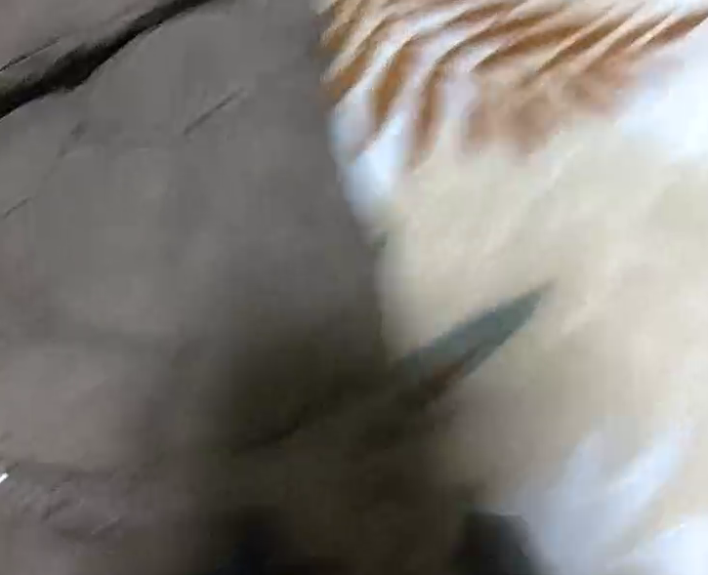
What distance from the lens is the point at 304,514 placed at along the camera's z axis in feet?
0.430

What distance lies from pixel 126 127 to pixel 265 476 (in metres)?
0.127

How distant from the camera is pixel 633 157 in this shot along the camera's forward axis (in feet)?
0.512

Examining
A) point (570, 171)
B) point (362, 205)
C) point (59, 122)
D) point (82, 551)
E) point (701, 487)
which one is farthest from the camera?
point (59, 122)

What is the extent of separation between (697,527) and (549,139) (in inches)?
4.55

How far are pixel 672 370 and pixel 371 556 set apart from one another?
0.269 feet

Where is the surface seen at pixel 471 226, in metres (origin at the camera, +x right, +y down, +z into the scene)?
(0.032, -0.017, 0.163)

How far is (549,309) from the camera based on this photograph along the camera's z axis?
14.2 cm

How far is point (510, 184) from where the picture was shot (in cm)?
16.6

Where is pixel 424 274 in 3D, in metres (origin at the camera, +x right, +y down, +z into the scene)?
(0.019, -0.004, 0.161)

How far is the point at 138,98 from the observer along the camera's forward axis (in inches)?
7.78

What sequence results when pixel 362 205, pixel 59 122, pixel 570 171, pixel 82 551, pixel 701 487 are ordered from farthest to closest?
pixel 59 122 > pixel 362 205 > pixel 570 171 > pixel 82 551 > pixel 701 487

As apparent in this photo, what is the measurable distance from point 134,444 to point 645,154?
6.29 inches

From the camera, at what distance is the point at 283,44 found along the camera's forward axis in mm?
199

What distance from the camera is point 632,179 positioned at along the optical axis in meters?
0.152

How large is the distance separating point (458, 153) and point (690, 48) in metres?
0.093

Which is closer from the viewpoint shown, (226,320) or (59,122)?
(226,320)

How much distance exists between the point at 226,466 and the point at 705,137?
0.161 metres

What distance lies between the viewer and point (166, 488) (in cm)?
13.4

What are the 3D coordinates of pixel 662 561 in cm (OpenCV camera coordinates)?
(6.6, 5.6, 10.5)

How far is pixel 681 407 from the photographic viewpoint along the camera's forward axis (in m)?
0.119

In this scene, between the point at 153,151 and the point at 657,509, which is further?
the point at 153,151
